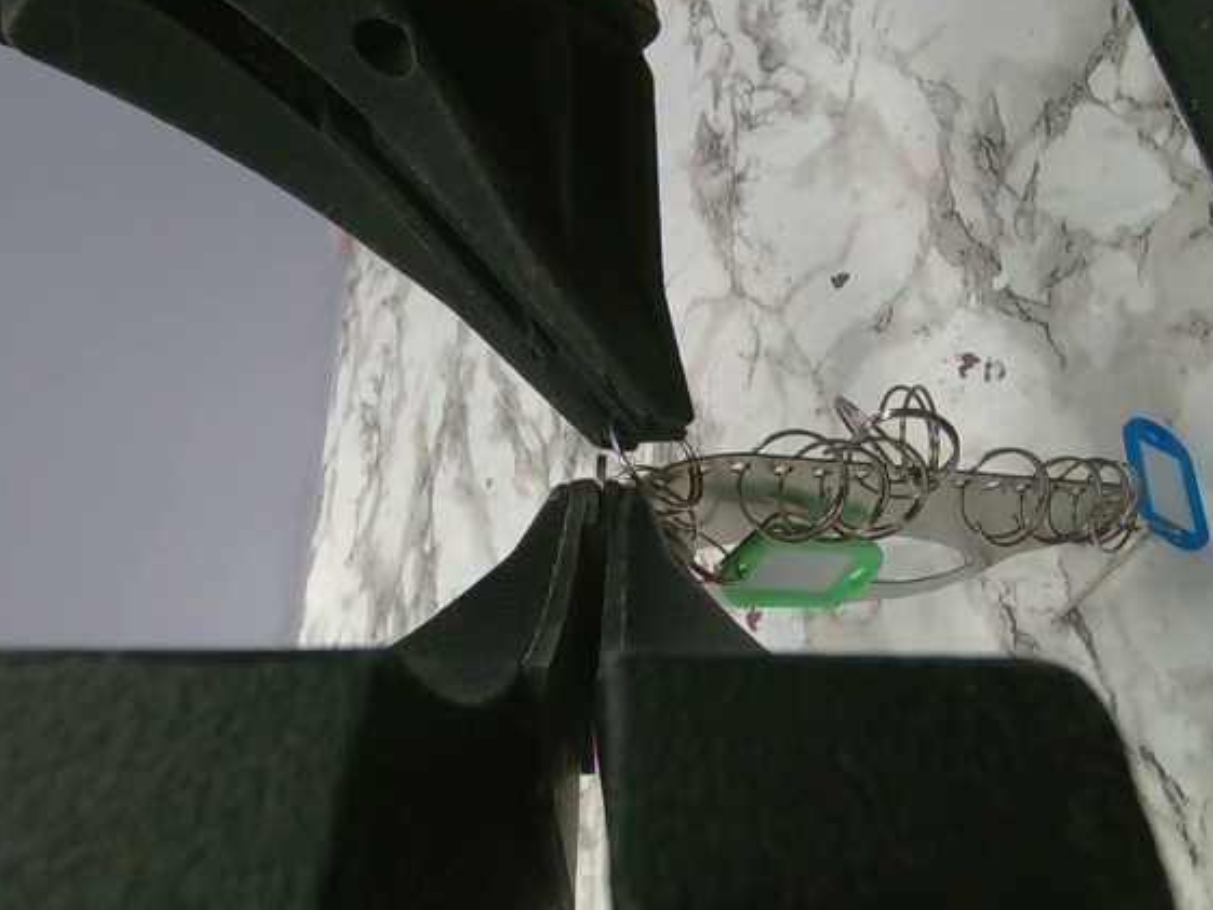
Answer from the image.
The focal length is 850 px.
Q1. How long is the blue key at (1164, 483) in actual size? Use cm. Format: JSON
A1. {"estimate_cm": 4.0}

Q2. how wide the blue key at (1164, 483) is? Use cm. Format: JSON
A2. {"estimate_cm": 1.7}

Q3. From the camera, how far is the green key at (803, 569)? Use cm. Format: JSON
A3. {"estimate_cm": 19.1}

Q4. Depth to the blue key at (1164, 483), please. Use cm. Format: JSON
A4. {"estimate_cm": 25.0}

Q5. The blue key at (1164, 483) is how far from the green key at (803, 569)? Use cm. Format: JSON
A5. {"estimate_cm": 13.4}

